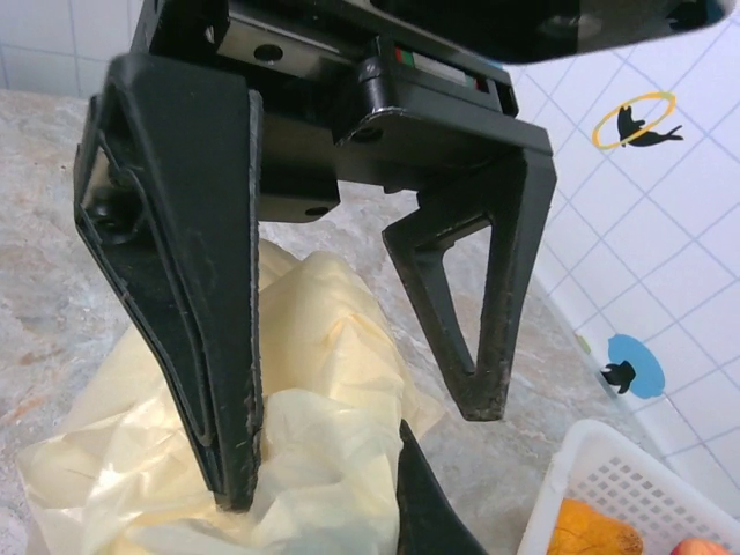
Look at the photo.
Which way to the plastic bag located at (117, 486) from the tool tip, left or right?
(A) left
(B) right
A
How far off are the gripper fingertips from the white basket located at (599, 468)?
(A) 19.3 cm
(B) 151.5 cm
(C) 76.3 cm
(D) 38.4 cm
D
